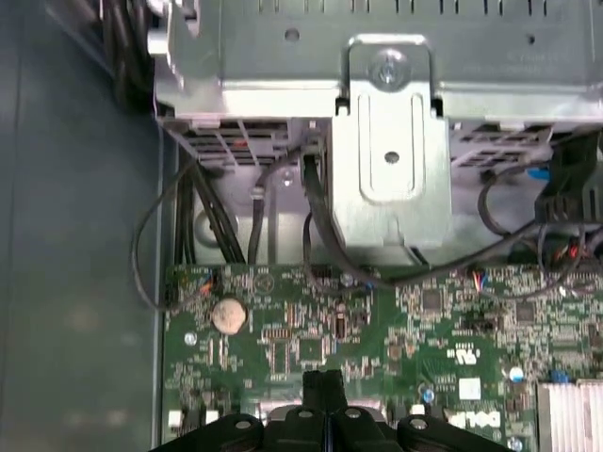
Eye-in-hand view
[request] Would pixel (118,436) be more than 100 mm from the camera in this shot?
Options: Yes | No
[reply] Yes
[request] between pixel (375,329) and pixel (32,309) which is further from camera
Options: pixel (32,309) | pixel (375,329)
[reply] pixel (375,329)
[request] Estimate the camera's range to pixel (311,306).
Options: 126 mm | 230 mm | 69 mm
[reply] 230 mm
